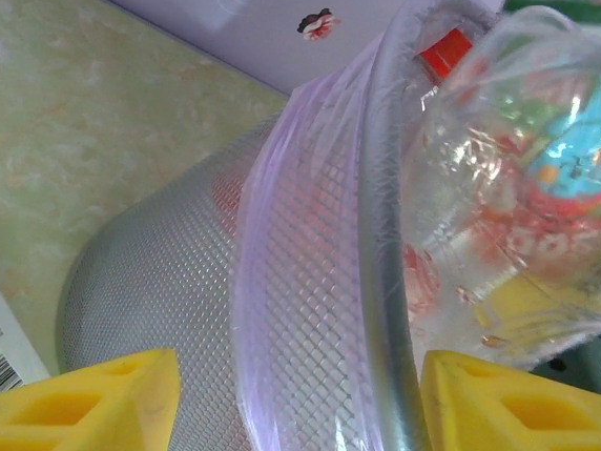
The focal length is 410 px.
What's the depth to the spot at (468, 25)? 17.9 cm.
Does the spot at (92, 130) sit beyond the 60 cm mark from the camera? No
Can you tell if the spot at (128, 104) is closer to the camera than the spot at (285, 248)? No
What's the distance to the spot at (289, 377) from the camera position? The depth is 11.1 cm.
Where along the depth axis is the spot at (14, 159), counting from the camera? Depth: 28.2 cm.
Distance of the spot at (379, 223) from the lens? Approximately 9.0 cm.
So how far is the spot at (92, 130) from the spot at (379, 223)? Close to 30.9 cm.
